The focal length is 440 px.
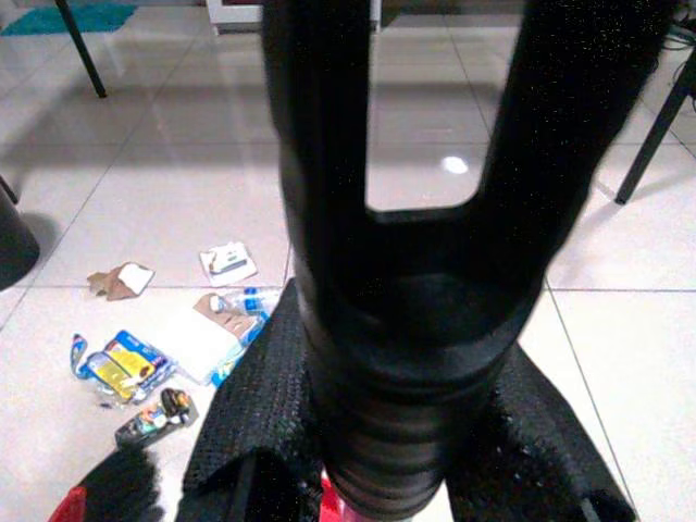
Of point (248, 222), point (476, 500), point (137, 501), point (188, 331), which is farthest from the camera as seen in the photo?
point (248, 222)

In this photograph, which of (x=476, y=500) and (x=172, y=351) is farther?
(x=172, y=351)

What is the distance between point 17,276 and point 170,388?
1.567ft

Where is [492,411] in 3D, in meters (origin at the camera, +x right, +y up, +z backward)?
(0.021, -0.022, -0.063)

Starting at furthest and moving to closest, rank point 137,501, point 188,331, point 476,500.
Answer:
1. point 188,331
2. point 137,501
3. point 476,500

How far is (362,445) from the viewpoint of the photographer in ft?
0.206

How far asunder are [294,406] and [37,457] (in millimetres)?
819

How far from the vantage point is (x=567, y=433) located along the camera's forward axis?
6.0 centimetres

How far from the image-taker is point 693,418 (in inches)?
27.11

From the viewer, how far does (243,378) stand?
0.065m

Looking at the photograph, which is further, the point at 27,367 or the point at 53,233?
the point at 53,233

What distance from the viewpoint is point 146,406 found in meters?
0.717

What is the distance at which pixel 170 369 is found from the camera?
29.47 inches

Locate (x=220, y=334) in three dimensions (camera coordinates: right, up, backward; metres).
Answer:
(-0.224, -0.138, -0.786)

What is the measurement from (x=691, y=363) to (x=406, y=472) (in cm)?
90.7

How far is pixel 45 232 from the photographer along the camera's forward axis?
3.337 ft

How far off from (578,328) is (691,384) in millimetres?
182

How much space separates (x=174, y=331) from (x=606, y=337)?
2.542 ft

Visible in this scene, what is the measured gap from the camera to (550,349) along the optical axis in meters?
0.776

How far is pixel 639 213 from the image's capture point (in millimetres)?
990

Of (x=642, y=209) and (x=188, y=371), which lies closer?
(x=188, y=371)

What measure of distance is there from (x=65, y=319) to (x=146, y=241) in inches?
8.76

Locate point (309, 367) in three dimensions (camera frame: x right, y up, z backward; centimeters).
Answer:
(-0.5, -1.5, -6.2)
